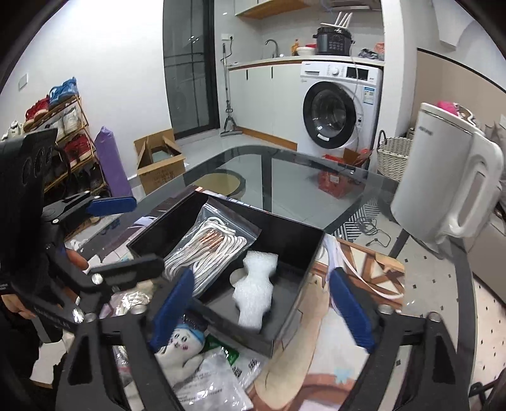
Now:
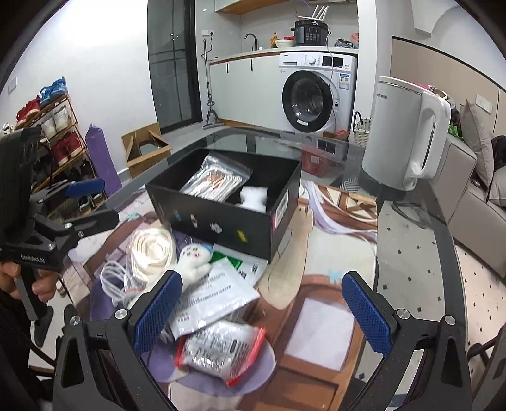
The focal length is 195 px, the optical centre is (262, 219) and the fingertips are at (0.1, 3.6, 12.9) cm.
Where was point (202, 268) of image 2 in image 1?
[192, 361]
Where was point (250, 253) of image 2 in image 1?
[249, 346]
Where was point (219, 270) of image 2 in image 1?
[211, 365]
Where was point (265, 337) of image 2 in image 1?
out of view
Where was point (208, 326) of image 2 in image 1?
out of view
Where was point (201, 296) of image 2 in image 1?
[189, 396]
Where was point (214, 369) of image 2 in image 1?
out of view
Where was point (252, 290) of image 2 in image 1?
[244, 396]
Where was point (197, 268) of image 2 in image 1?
[186, 363]
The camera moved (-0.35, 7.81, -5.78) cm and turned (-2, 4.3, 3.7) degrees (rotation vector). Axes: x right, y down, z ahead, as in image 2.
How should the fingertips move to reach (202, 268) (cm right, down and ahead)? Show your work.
Match in image 1: (192, 361)
Lens distortion: too large to triangulate
Estimated depth ~ 18.6 cm
Right of the camera ~ -6.1 cm
Down from the camera ~ 5.0 cm
From the fingertips = (right, down, depth) - fingertips = (-6.1, 5.0, 18.6) - (0.1, 3.6, 12.9) = (-6.2, 1.4, 5.7) cm
Would closing now pinch that exact spot? no
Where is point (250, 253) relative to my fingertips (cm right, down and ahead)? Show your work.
Match in image 1: (249, 346)
Lens distortion: too large to triangulate
Estimated depth ~ 21.6 cm
Right of the camera = (x - centre x) * depth / focal length = (250 - 262) * 21.6 / 195 = -1.3 cm
Down from the camera = (y - centre y) * depth / focal length = (253 - 219) * 21.6 / 195 = 3.8 cm
From the fingertips = (right, down, depth) - fingertips = (-1.3, 3.8, 21.6) - (0.1, 3.6, 12.9) = (-1.4, 0.2, 8.7) cm
Would closing now pinch that exact spot? no
